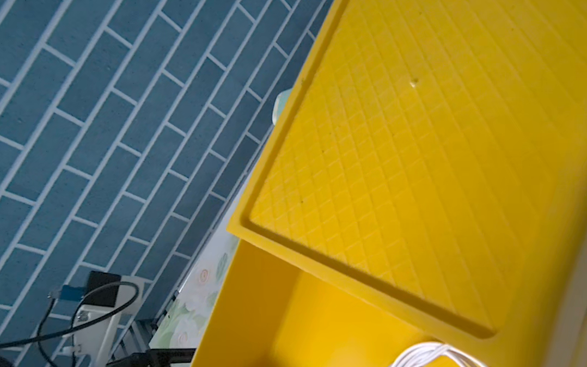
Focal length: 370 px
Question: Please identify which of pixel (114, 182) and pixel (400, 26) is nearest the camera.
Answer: pixel (400, 26)

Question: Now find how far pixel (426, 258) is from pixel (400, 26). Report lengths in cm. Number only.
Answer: 12.6

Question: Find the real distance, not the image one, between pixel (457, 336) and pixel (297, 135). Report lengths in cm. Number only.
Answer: 14.3

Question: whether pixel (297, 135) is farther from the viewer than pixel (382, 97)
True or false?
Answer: True

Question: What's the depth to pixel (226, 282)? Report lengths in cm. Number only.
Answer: 23.0

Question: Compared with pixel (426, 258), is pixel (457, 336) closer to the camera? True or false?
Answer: True

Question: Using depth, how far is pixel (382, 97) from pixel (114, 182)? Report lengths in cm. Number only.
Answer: 56.7

